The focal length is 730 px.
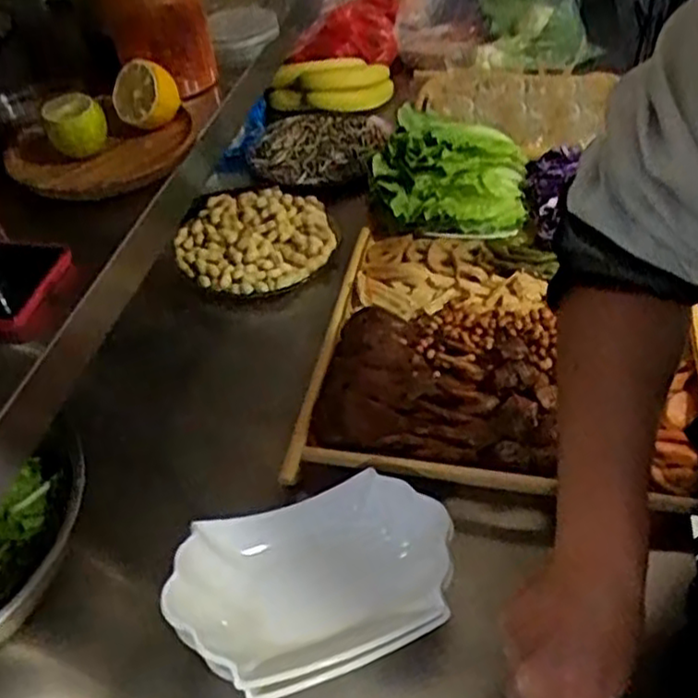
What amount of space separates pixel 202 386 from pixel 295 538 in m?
0.256

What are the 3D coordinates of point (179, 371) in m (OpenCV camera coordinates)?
(-0.167, 0.022, 0.717)

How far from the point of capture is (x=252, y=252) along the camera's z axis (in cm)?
75.9

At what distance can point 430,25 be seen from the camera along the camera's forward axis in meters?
1.131

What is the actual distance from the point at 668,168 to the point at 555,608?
240 millimetres

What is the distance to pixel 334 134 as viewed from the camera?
0.953m

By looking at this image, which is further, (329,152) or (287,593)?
(329,152)

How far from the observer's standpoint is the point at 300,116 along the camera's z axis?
987mm

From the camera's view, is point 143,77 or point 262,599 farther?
point 143,77

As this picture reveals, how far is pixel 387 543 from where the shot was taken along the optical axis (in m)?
0.507

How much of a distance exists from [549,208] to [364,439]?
33.5 cm

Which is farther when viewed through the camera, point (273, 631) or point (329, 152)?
point (329, 152)

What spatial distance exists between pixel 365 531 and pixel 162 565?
0.250 m

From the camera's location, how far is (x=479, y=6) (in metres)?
1.068

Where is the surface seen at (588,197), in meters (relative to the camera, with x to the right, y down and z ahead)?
(0.130, -0.082, 0.395)

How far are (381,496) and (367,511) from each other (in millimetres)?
14

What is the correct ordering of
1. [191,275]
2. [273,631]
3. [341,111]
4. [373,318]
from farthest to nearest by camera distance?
[341,111]
[191,275]
[373,318]
[273,631]

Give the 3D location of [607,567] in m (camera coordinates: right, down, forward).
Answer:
(0.141, 0.119, 0.397)

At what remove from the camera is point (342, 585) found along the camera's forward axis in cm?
49.9

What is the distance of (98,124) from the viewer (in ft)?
1.822

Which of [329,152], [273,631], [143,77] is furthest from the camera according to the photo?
[329,152]

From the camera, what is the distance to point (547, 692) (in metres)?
0.388

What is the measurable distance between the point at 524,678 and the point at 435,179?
1.682 feet
